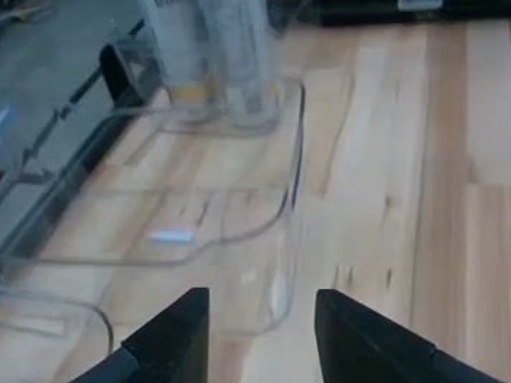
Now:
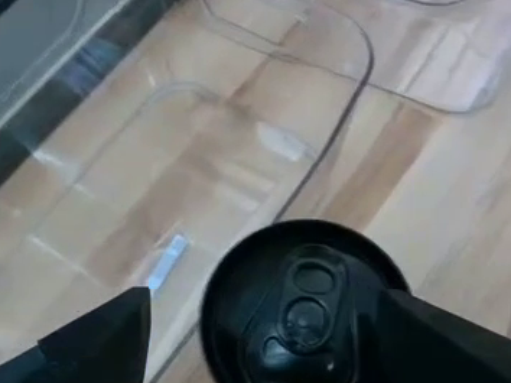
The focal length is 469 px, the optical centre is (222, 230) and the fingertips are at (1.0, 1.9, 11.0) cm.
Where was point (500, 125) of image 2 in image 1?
[302, 328]
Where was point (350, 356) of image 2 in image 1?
out of view
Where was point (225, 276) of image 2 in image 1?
out of view
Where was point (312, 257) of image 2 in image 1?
out of view
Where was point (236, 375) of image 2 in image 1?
out of view
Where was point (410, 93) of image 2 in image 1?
[220, 326]
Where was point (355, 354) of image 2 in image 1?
out of view
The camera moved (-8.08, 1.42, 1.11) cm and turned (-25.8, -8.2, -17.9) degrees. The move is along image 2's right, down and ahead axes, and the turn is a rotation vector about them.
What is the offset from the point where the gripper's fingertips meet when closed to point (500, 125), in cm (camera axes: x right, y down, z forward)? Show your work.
Same point in image 1: (302, 328)
Lens distortion: small
Corrected for the turn = (302, 328) rotated by (25.8, 8.2, 17.9) degrees = (371, 148)
Parallax in x = 371 - 500 = -129 px
Pixels from centre = 371 - 222 = 149 px
Depth = (focal length · move right - pixels from centre · move ahead) / parallax = (469 · (-8.08) - 149 · 1.11) / (-129) = (-3789.52 - 165.39) / (-129) = -3954.91 / (-129) = 30.7 cm
Right of the camera ≈ 18.4 cm
Down from the camera ≈ -6.9 cm
Offset = (right, down, depth) - fingertips = (18.4, -6.9, 30.7) - (1.0, 1.9, 11.0) = (17.4, -8.8, 19.7) cm
If I closed now, would that point be between the fingertips? no
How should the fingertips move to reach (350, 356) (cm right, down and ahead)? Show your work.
Same point in image 1: out of view, so can't triangulate
Depth ≈ 11.7 cm
Right of the camera = (x - centre x) · depth / focal length = (350 - 222) · 11.7 / 469 = 3.2 cm
Down from the camera = (y - centre y) · depth / focal length = (356 - 230) · 11.7 / 469 = 3.1 cm
Offset = (right, down, depth) - fingertips = (3.2, 3.1, 11.7) - (1.0, 1.9, 11.0) = (2.2, 1.2, 0.7) cm
If I closed now, would that point be between the fingertips? maybe
